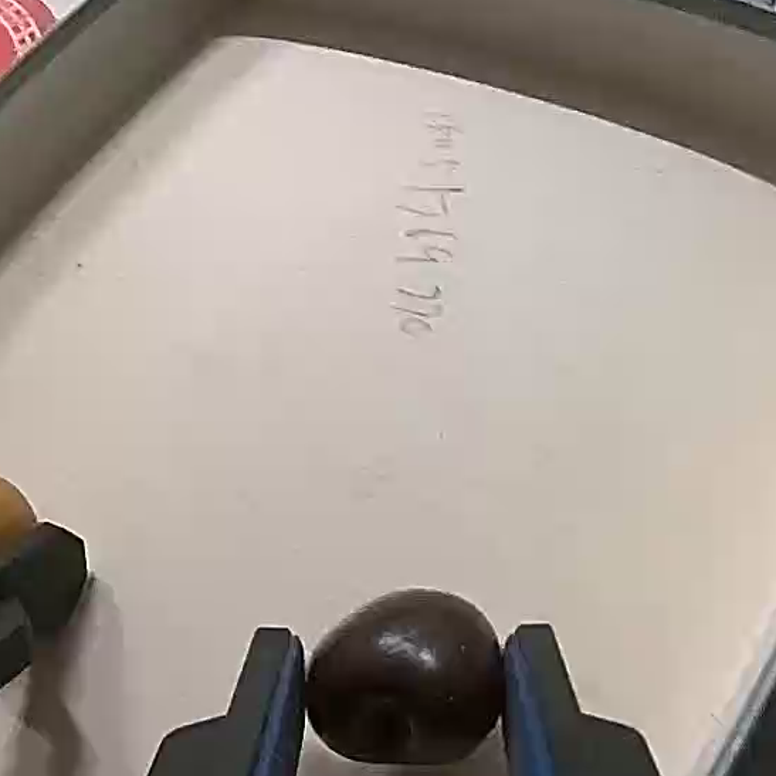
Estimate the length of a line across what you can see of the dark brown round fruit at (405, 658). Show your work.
Physical size ≈ 2.4 cm
Opposite edges: (405, 590), (405, 766)
Size in the image = 766 - 590 = 176 px
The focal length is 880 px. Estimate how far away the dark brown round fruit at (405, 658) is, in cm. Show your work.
Depth = focal length · physical size / size in the image = 880 · 2.4 / 176 = 12.0 cm
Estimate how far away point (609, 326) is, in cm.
16.1
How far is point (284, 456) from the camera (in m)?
0.162
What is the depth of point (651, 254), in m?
0.167
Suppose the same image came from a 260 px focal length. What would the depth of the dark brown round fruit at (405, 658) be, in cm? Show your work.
Depth = focal length · physical size / size in the image = 260 · 2.4 / 176 = 3.5 cm
